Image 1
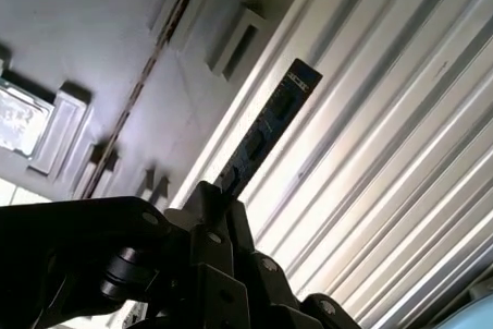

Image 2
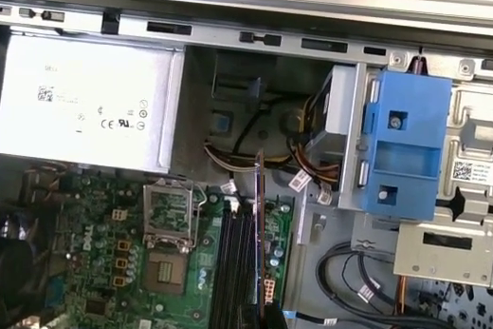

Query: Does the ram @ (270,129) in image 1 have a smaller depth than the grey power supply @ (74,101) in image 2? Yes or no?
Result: yes
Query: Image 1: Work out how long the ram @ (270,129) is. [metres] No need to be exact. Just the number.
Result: 0.05
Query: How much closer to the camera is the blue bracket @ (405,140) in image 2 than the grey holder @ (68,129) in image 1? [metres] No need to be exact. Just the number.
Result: 0.03
